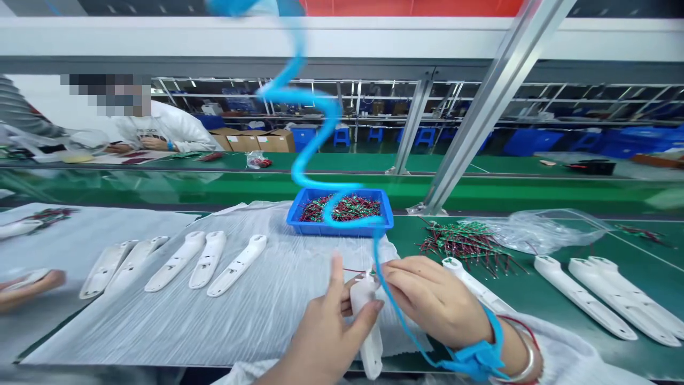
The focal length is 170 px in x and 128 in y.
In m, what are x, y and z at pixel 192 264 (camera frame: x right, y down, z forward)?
(-0.310, 0.200, 0.340)

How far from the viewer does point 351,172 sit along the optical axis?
0.797 m

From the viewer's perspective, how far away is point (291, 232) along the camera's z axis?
0.424 meters

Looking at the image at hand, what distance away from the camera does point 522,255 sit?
15.01 inches

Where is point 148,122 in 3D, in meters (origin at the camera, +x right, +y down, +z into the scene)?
(-1.145, -0.541, 0.971)

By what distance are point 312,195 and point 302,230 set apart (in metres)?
0.157

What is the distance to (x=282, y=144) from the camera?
2.052 m

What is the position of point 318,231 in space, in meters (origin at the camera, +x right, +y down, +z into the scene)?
(-0.059, 0.128, 0.407)

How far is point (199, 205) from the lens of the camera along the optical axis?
5.141 ft

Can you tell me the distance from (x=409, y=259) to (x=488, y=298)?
24.2 cm

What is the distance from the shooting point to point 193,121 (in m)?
1.023

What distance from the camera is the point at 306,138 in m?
3.367

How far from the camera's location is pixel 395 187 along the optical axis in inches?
34.03

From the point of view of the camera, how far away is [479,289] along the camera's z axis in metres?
0.295

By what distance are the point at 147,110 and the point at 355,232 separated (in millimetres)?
1437

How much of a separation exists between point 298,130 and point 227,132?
1.551 meters
